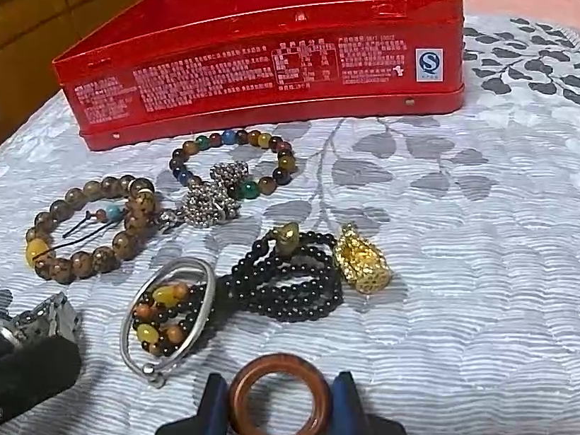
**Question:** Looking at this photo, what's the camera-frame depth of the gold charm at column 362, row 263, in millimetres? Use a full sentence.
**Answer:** In camera coordinates, the gold charm at column 362, row 263 has a depth of 147 mm.

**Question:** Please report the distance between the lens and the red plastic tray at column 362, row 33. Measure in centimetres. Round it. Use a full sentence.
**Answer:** The depth of the red plastic tray at column 362, row 33 is 19 cm.

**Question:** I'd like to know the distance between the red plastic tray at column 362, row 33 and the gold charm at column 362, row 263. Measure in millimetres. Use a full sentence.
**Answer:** A straight line from the red plastic tray at column 362, row 33 to the gold charm at column 362, row 263 would be 128 mm long.

